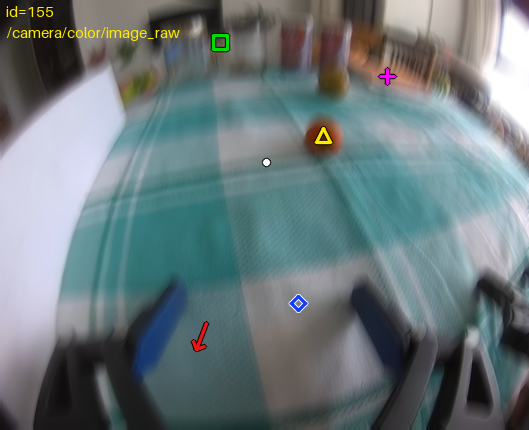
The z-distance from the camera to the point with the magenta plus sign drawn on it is 355 mm.
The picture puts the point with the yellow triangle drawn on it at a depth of 175 mm.
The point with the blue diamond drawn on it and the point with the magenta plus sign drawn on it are 497 mm apart.
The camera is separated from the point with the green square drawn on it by 336 mm.
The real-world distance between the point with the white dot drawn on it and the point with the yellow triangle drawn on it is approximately 54 mm.
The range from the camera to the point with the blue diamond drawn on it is 106 mm.
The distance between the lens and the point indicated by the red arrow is 91 mm.
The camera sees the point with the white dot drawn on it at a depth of 179 mm.
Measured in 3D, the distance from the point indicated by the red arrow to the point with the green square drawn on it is 483 mm.
